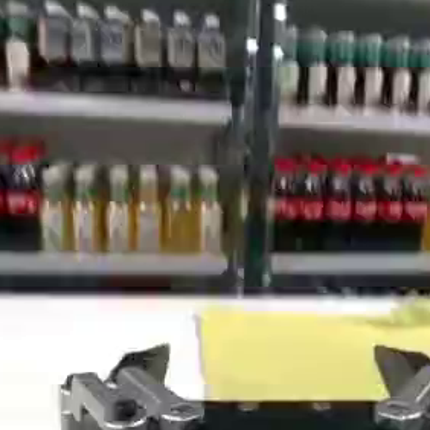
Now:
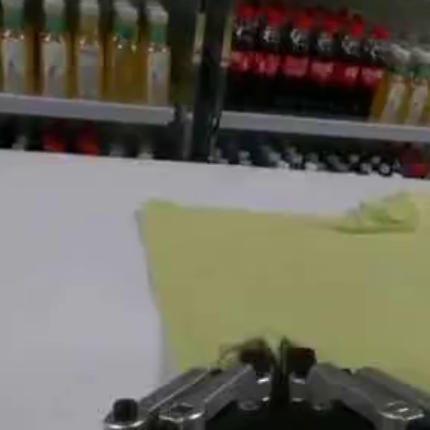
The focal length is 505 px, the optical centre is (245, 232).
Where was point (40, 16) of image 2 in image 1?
[107, 188]
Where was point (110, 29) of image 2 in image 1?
[167, 194]
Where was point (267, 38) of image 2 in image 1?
[310, 188]
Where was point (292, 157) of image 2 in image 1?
[347, 294]
